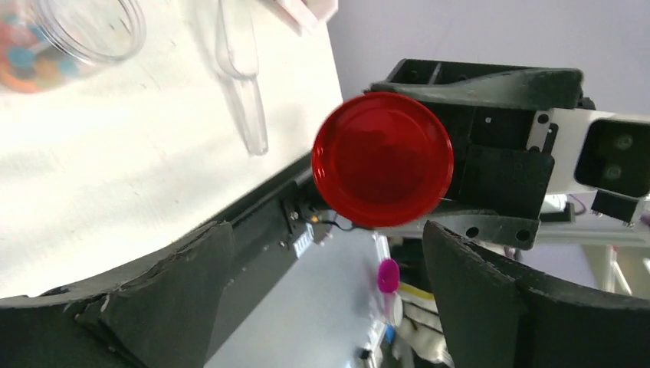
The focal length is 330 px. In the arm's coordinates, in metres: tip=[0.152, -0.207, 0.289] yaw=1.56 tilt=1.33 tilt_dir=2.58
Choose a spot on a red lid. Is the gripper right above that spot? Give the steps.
Red lid: pixel (382, 153)
Where the gripper would land: (27, 223)
Gap right in the picture ≈ 0.027 m
Gap up in the picture ≈ 0.037 m
Picture right, in the arm's axes = (cos(yaw), sin(yaw)) = (cos(1.56), sin(1.56)) = (0.011, 1.000)
Picture up, in the arm's axes = (-sin(yaw), cos(yaw)) = (-1.000, 0.011)
Move = gap right × picture right + gap up × picture up = 0.027 × (0.011, 1.000) + 0.037 × (-1.000, 0.011) = (-0.037, 0.027) m
Target = tip + move = (0.152, -0.207) + (-0.037, 0.027) = (0.115, -0.180) m
Length of the move = √((-0.037)² + 0.027²) = 0.046 m
Lined up (within 0.02 m)? 0.046 ≥ 0.02, so no
